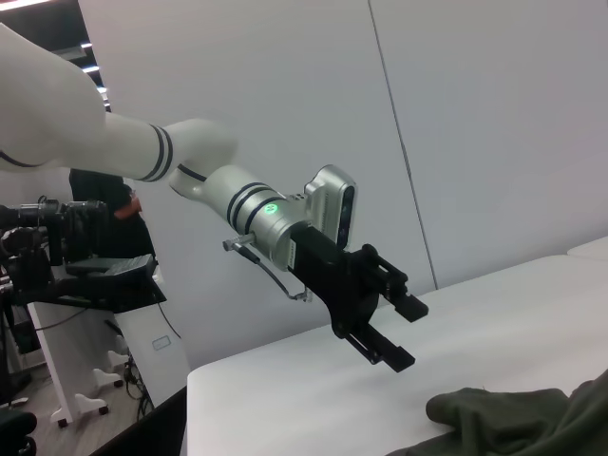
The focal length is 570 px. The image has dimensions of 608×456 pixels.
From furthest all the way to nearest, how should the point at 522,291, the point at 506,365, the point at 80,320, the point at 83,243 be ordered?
the point at 80,320, the point at 83,243, the point at 522,291, the point at 506,365

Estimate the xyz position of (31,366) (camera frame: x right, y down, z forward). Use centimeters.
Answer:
(-209.9, 103.4, 439.0)

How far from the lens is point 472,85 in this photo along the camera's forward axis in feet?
2.994

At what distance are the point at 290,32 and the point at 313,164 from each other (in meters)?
0.196

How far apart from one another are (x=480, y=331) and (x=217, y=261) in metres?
0.391

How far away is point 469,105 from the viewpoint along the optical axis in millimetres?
915

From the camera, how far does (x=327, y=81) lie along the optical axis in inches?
34.18

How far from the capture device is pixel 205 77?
2.736ft

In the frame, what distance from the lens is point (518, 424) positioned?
0.430 meters

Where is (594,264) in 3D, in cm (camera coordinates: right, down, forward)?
(40.0, 4.9, 81.8)

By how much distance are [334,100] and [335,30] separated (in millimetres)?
101

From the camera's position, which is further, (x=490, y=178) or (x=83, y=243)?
(x=83, y=243)

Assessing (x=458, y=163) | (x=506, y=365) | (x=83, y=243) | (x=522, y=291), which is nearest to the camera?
(x=506, y=365)

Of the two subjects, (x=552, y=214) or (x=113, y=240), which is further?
(x=113, y=240)

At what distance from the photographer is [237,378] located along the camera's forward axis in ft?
2.406

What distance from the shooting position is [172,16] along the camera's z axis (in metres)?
0.818

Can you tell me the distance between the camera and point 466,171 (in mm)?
923

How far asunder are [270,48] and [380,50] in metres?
0.169

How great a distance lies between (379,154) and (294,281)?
9.34 inches

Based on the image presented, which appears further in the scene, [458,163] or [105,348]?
[105,348]

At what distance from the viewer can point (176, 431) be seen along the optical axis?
0.760 metres

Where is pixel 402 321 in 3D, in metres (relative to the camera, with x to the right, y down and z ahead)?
(0.126, 0.125, 0.783)

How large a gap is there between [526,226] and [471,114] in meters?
0.206
